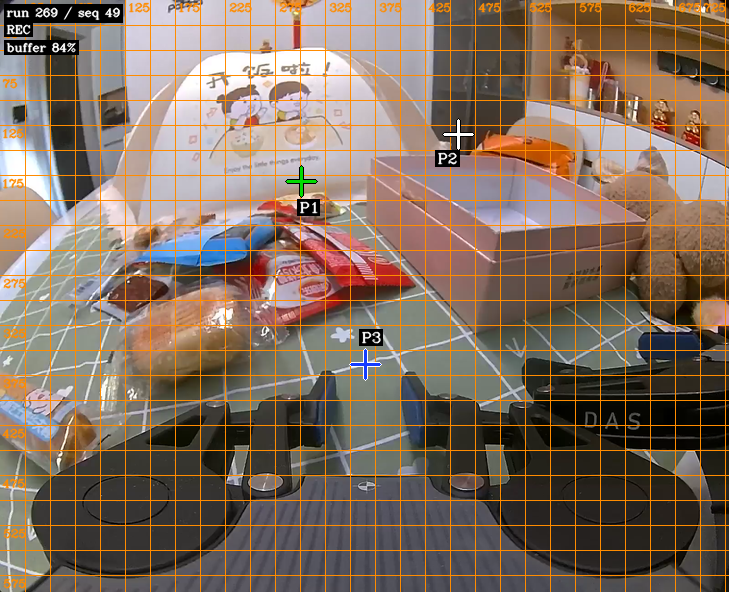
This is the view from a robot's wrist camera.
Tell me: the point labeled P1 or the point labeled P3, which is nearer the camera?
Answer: The point labeled P3 is closest.
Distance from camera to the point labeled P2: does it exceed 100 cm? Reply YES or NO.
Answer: YES
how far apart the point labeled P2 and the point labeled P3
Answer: They're about 186.4 cm apart.
